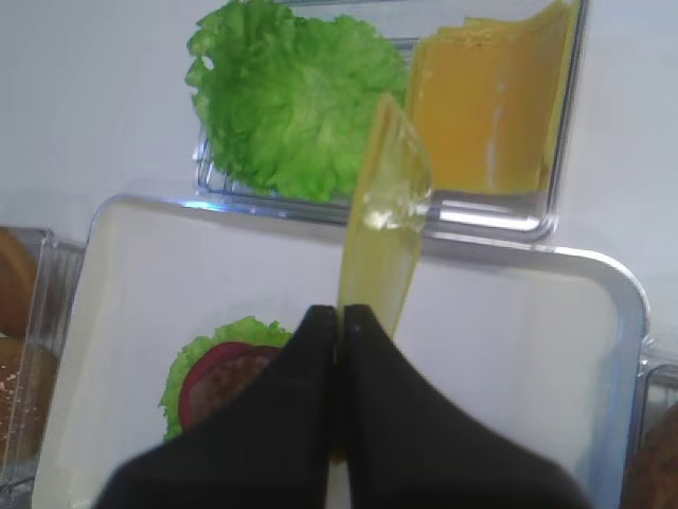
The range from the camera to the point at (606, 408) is 25.5cm.
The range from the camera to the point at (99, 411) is 38.8cm.
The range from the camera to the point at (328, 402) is 9.4cm.
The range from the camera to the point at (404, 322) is 30.4cm.
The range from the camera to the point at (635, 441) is 21.4cm.
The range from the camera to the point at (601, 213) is 27.1cm.
